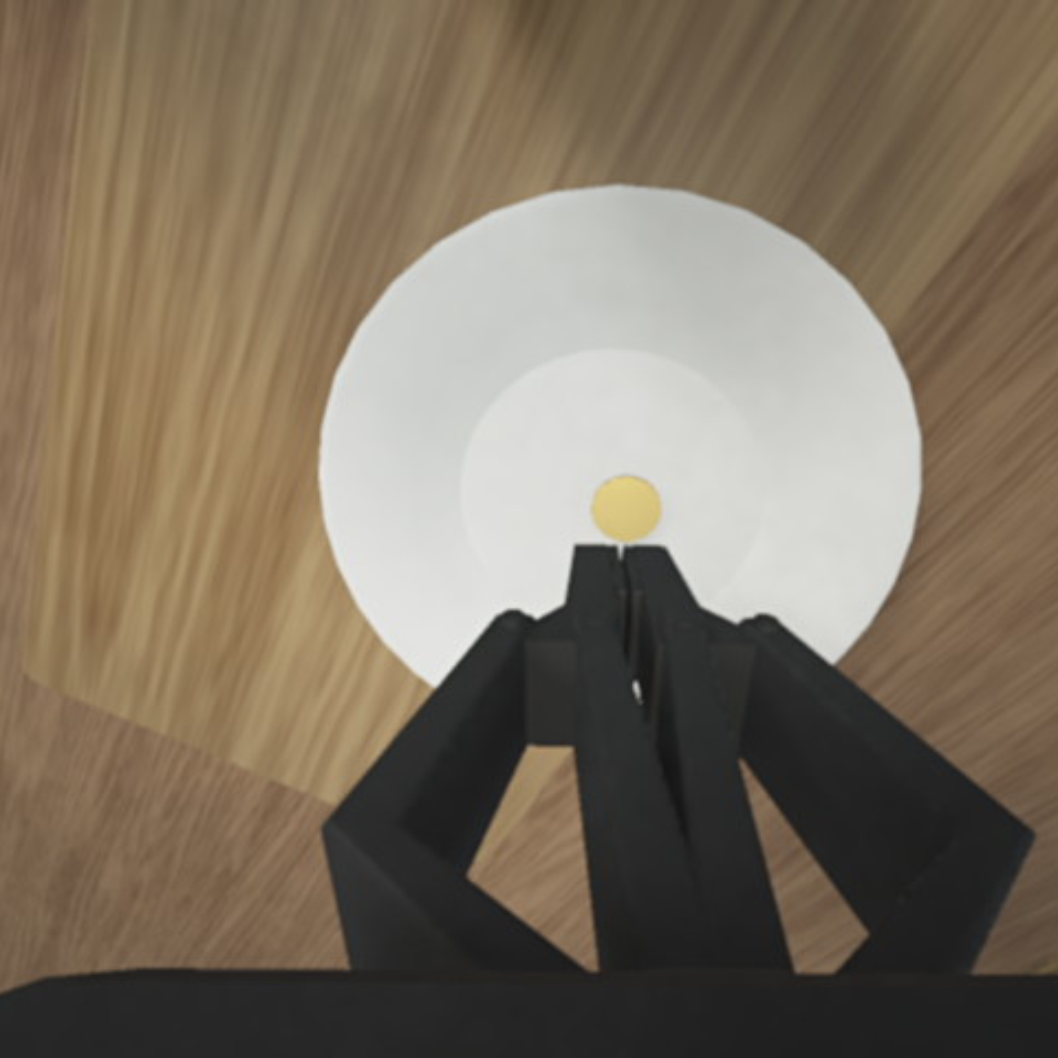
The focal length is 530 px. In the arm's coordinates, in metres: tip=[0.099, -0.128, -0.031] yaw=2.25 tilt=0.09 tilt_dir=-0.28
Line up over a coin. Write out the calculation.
Coin: pixel (627, 508)
Spot straight below the gripper: (617, 506)
Offset right in the picture ≈ 0.004 m
Offset up in the picture ≈ 0.000 m
Picture right, in the arm's axes = (cos(yaw), sin(yaw)) = (cos(2.25), sin(2.25)) = (-0.628, 0.778)
Picture up, in the arm's axes = (-sin(yaw), cos(yaw)) = (-0.778, -0.628)
Move = offset right × picture right + offset up × picture up = 0.004 × (-0.628, 0.778) + 0.000 × (-0.778, -0.628) = (-0.003, 0.003) m
New position = tip + move = (0.099, -0.128) + (-0.003, 0.003) = (0.096, -0.125) m
Distance to move = √((-0.003)² + 0.003²) = 0.004 m
Lined up before moving (within 0.02 m)? 0.004 < 0.02, so yes
